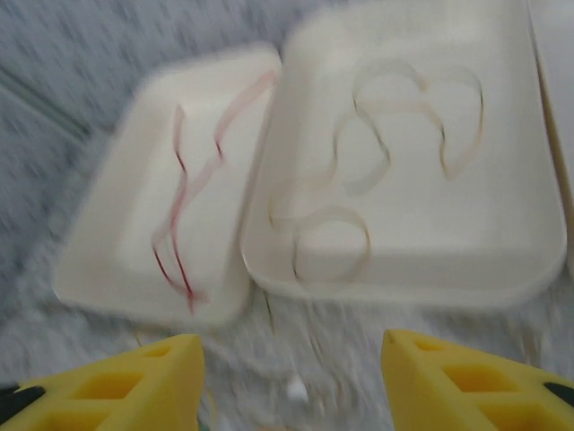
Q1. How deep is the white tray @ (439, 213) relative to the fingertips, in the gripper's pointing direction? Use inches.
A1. Approximately 9.6in.

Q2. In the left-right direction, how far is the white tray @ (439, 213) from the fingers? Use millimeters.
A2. 150mm to the right.

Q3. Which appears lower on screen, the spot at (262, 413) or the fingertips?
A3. The spot at (262, 413).

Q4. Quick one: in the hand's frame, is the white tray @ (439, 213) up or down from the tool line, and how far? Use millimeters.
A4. 73mm down.

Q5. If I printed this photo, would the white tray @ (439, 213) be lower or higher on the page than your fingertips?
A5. Higher.

